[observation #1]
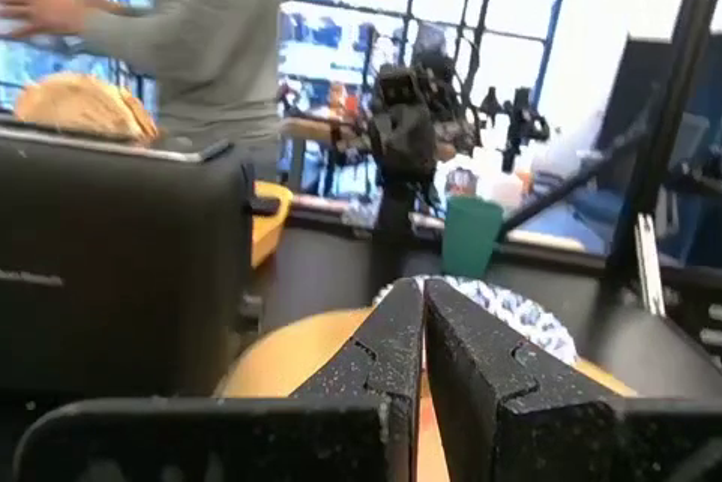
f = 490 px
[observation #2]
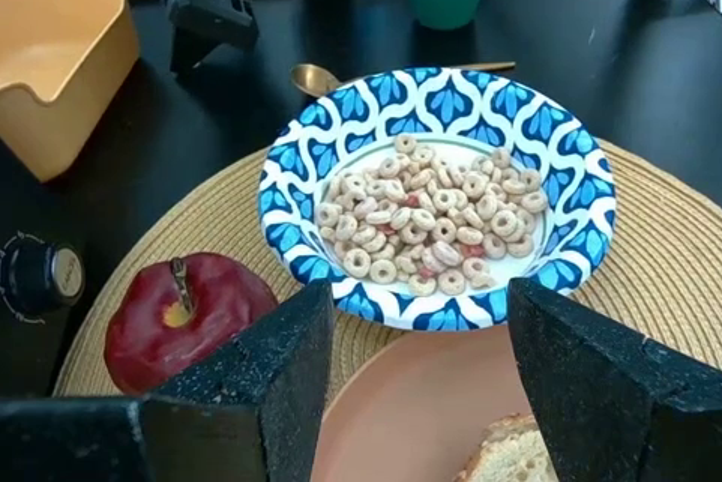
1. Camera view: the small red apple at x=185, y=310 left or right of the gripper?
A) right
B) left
B
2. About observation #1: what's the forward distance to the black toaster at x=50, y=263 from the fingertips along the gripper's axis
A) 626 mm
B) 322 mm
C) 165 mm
C
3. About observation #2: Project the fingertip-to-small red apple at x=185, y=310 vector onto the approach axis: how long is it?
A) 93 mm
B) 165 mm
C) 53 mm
C
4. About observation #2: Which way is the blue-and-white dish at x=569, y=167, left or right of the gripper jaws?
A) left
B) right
B
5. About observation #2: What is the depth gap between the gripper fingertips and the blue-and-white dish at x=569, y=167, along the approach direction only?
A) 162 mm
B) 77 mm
A
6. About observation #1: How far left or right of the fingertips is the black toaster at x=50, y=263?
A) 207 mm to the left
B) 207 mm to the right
A
